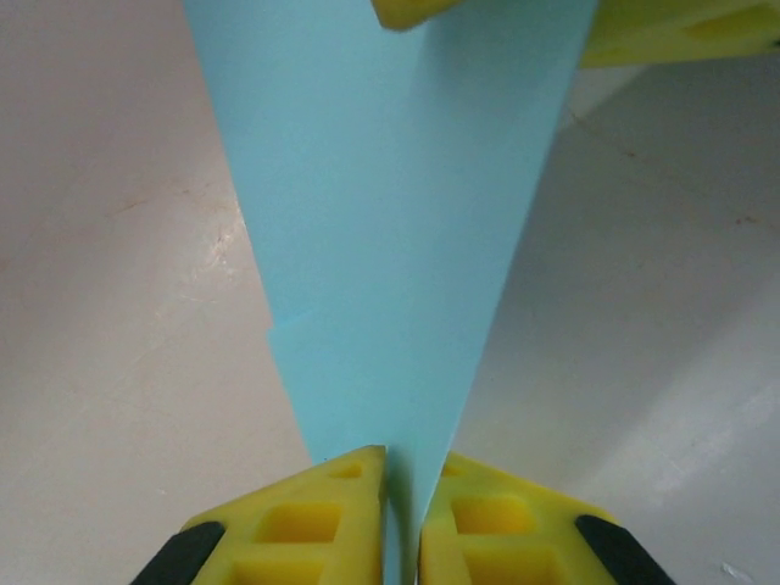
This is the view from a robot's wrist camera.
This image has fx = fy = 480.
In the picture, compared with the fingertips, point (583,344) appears higher.
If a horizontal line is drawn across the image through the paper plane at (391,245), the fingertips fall below it.
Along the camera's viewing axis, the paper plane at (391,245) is 10.6 centimetres out.
